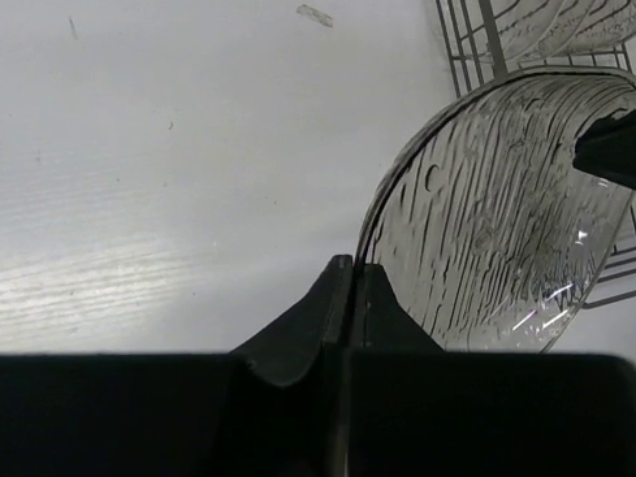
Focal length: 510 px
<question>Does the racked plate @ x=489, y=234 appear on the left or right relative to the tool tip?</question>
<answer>right</answer>
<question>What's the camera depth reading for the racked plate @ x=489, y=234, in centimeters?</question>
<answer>approx. 19.5 cm</answer>
